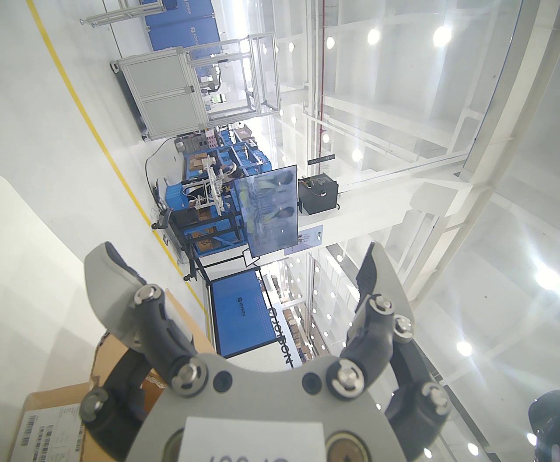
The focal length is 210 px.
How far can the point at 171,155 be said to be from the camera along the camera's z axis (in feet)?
13.62

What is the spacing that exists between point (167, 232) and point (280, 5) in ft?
20.63

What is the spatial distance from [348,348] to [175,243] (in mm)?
3157

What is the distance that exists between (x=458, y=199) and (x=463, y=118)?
1.16m

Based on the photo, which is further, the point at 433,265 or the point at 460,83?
the point at 433,265

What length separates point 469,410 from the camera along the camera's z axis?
377.1 cm

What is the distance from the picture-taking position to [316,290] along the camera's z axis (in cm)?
777.5

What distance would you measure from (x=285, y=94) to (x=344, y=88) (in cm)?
190.6

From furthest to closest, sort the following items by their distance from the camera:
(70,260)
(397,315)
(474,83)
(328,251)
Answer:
(328,251) → (474,83) → (70,260) → (397,315)

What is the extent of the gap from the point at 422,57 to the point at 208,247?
4.67 metres

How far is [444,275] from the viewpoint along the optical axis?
4.64 meters

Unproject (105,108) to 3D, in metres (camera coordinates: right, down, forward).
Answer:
(-1.491, -1.167, 1.823)

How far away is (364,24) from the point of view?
357.4 cm

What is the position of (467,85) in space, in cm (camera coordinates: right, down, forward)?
(280.3, -209.4, 264.6)

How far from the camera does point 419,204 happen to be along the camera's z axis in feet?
11.31

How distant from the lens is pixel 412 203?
3.54 m

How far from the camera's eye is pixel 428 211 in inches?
131.72

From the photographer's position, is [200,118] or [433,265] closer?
[200,118]

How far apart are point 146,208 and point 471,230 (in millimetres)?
5493

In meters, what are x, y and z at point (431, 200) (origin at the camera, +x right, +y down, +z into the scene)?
(2.614, -0.552, 3.231)

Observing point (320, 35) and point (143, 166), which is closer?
point (143, 166)

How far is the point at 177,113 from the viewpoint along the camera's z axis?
254.2 centimetres

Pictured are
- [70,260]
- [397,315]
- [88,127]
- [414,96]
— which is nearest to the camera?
[397,315]
